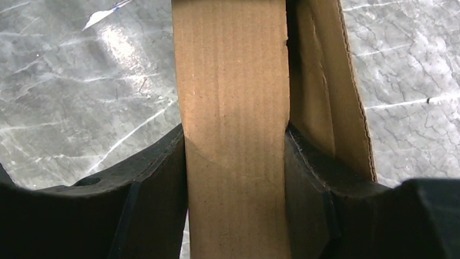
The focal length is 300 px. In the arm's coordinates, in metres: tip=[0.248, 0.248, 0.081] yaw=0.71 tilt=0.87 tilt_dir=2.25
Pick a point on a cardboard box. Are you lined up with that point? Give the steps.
Cardboard box: at (235, 64)
Spot straight below the gripper: (237, 127)
Error right in the picture ≈ -0.001 m
Error up in the picture ≈ 0.029 m
Picture right, in the arm's axes = (cos(yaw), sin(yaw)) = (cos(0.71), sin(0.71)) = (0.758, 0.652)
Picture up, in the arm's axes = (-sin(yaw), cos(yaw)) = (-0.652, 0.758)
Move = error right × picture right + error up × picture up = -0.001 × (0.758, 0.652) + 0.029 × (-0.652, 0.758) = (-0.020, 0.021) m
Target = tip + move = (0.248, 0.248) + (-0.020, 0.021) = (0.228, 0.269) m
Length of the move = √((-0.020)² + 0.021²) = 0.029 m
Lined up (within 0.02 m)? 0.029 ≥ 0.02, so no
